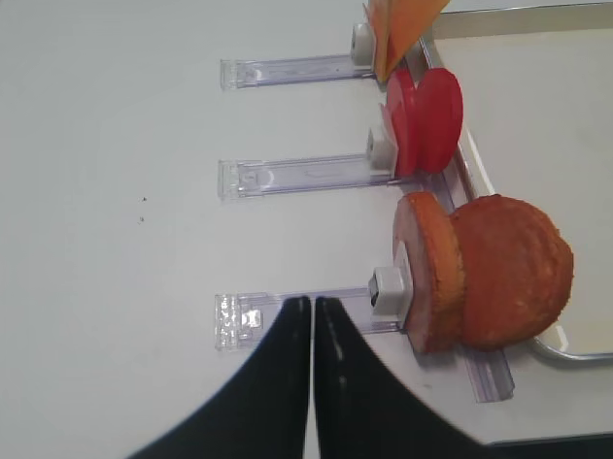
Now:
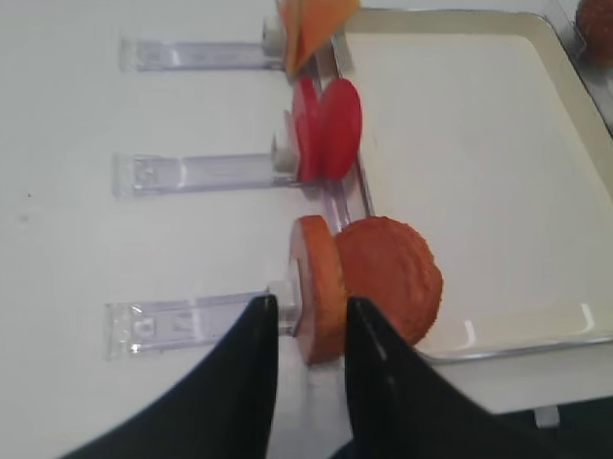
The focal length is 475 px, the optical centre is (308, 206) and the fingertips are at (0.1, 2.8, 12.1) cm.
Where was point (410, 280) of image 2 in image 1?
[534, 254]
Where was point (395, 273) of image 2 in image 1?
[515, 249]
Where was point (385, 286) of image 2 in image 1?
[504, 266]
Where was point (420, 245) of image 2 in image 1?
[542, 217]
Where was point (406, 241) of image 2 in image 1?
[525, 214]
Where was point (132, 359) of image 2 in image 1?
[241, 349]
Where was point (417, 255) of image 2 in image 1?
[540, 228]
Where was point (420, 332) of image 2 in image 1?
[551, 312]
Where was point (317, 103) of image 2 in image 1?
[414, 90]
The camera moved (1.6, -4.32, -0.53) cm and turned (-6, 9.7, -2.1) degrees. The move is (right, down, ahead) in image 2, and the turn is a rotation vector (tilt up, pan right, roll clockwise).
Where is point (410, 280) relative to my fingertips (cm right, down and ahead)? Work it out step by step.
Match in image 1: (534, 254)
Lens distortion: small
Corrected for the turn = (534, 254) rotated by (6, -9.7, 2.1) degrees = (440, 209)
Disparity in y = 209 − 280 = -71 px
Pixels from centre = 209 − 206 = 3 px
Depth = (focal length × move down − pixels from centre × move ahead) ÷ disparity = (475 × (-4.32) − 3 × (-0.53)) ÷ (-71) = (-2052 − (-1.59)) ÷ (-71) = -2050.41 ÷ (-71) = 28.9 cm
Right of the camera = (x − centre x) × depth ÷ focal length = (410 − 308) × 28.9 ÷ 475 = 6.2 cm
Down from the camera = (y − centre y) × depth ÷ focal length = (280 − 206) × 28.9 ÷ 475 = 4.5 cm
From the fingertips = (right, down, depth) − fingertips = (6.2, 4.5, 28.9) − (0.1, 2.8, 12.1) = (6.1, 1.7, 16.8) cm
Is that point where the fingertips would close? no
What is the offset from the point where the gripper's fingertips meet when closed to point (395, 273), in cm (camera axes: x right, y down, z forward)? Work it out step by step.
Match in image 1: (515, 249)
Lens distortion: small
Corrected for the turn = (515, 249) rotated by (6, -9.7, 2.1) degrees = (424, 204)
Disparity in y = 204 − 273 = -69 px
Pixels from centre = 204 − 206 = -2 px
Depth = (focal length × move down − pixels from centre × move ahead) ÷ disparity = (475 × (-4.32) − (-2) × (-0.53)) ÷ (-69) = (-2052 − 1.06) ÷ (-69) = -2053.06 ÷ (-69) = 29.8 cm
Right of the camera = (x − centre x) × depth ÷ focal length = (395 − 308) × 29.8 ÷ 475 = 5.5 cm
Down from the camera = (y − centre y) × depth ÷ focal length = (273 − 206) × 29.8 ÷ 475 = 4.2 cm
From the fingertips = (right, down, depth) − fingertips = (5.5, 4.2, 29.8) − (0.1, 2.8, 12.1) = (5.4, 1.4, 17.7) cm
Is that point where the fingertips would close? no
